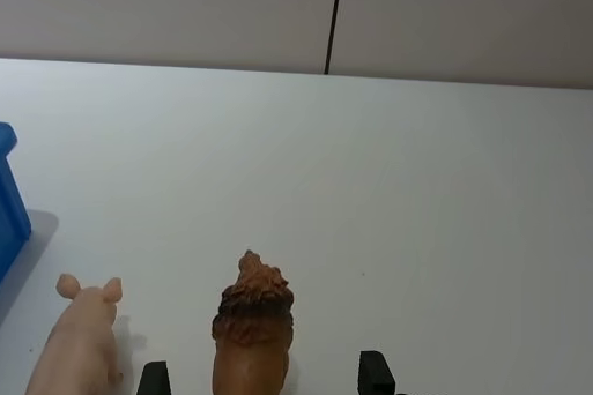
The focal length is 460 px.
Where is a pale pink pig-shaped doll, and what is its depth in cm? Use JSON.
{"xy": [74, 373], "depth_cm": 17.7}
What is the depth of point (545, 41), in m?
0.446
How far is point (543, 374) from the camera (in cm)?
23.7
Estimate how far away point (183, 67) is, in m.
0.487
